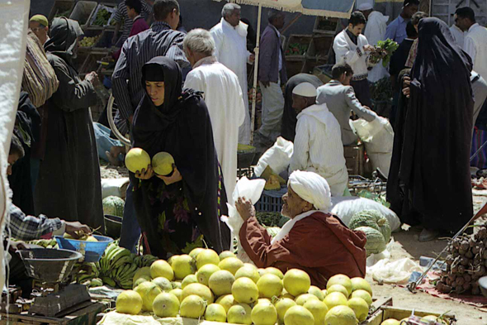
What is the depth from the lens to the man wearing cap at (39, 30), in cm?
621.9
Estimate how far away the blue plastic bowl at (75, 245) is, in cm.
375.0
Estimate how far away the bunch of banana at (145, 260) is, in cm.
414.8
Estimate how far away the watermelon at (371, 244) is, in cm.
684.0
